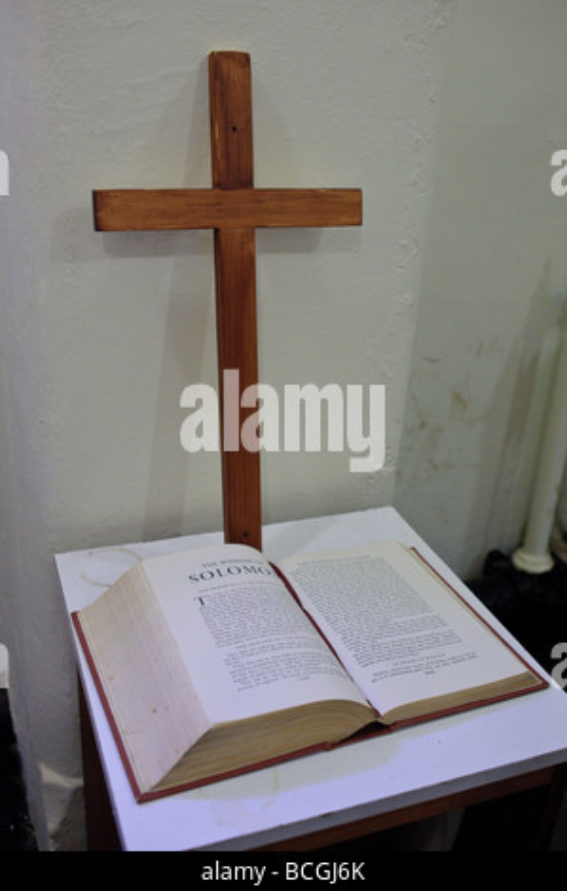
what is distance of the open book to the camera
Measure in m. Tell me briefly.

1.25 m, roughly.

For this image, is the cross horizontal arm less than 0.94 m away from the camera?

No

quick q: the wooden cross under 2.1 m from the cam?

Yes

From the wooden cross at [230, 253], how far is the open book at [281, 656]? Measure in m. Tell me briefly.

Around 0.44 m.

